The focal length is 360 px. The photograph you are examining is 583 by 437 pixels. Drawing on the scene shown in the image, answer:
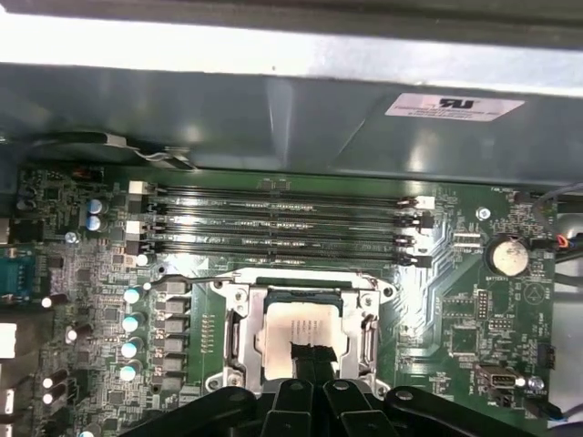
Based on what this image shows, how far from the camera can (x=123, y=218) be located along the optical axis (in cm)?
20.2

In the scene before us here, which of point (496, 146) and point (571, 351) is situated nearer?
point (496, 146)

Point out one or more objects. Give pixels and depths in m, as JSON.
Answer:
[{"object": "cpu", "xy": [289, 325], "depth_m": 0.195}, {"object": "round coin battery", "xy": [508, 256], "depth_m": 0.200}]

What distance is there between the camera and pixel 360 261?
0.203 m

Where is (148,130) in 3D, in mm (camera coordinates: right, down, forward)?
(-57, -38, 145)

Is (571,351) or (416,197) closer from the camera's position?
(416,197)

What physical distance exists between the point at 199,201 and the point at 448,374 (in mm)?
173

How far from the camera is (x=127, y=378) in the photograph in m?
0.193

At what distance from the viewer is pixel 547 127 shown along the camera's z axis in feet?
0.347

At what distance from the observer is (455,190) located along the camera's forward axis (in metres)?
0.206

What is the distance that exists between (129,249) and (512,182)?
211 mm

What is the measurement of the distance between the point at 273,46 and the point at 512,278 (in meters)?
0.210

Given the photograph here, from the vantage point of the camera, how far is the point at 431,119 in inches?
4.08

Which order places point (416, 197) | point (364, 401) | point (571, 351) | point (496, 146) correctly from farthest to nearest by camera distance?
point (571, 351), point (416, 197), point (496, 146), point (364, 401)

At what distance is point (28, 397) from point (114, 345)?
52mm

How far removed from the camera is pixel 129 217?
0.186m

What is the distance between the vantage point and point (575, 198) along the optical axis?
0.731 feet

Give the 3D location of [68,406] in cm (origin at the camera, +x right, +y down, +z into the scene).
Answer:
(-12.4, 10.2, 20.0)
